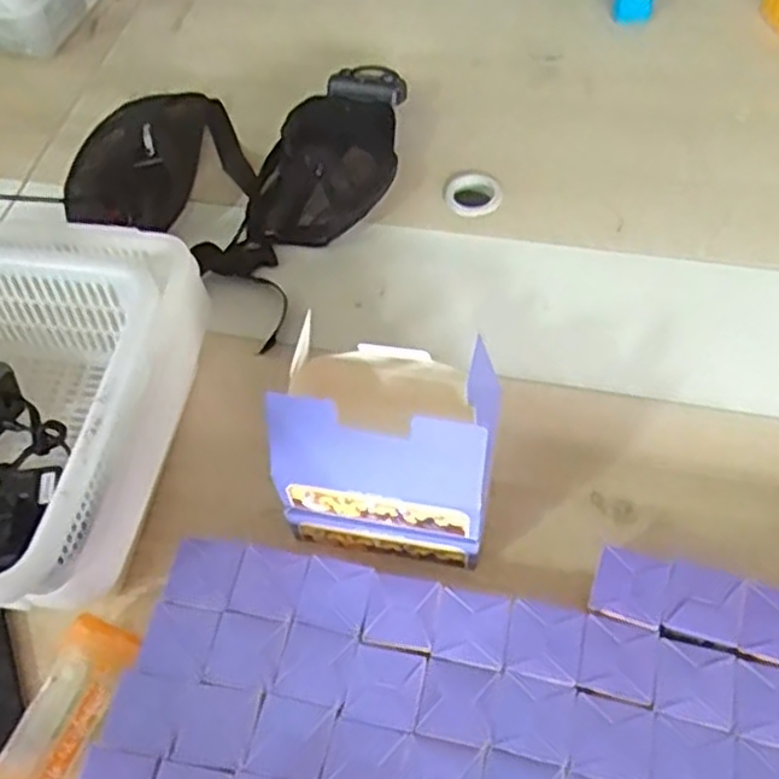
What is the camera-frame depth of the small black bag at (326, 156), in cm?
103.6
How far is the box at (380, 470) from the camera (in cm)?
71.5
